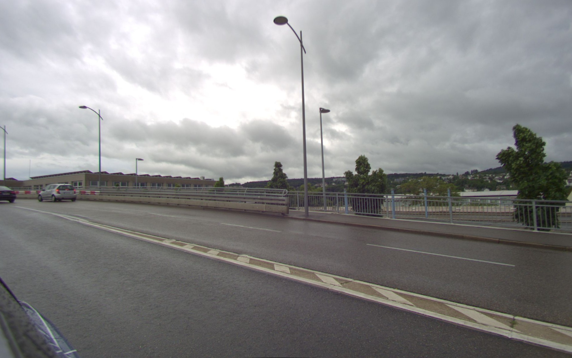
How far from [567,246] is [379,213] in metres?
6.92

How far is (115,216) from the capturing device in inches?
560

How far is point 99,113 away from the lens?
29.4m

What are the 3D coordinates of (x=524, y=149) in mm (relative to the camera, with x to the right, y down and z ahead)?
(8720, -1000, 10684)

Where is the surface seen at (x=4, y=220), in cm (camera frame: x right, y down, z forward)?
(-1210, 180, 1297)

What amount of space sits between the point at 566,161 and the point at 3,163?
49.9 m

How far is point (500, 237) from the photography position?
8.65 m

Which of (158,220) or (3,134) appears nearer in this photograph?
(158,220)

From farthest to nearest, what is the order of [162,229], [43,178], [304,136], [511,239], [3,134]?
[43,178], [3,134], [304,136], [162,229], [511,239]

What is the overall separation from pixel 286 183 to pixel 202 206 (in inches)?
210

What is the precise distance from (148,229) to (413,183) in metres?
61.8

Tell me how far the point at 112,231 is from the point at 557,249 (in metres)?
12.4

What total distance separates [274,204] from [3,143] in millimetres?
39336

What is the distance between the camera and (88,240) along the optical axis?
793 centimetres

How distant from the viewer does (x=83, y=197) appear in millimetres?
28920

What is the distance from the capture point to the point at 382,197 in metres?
14.7

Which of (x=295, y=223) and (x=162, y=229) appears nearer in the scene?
(x=162, y=229)

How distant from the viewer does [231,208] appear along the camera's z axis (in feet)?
53.9

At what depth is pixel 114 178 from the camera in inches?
2604

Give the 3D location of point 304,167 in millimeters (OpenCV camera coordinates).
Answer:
(1068, -450, 13683)

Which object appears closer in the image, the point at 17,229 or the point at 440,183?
the point at 17,229

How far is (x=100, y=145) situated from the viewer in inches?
1153

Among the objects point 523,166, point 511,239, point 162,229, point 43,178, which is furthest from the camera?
point 43,178
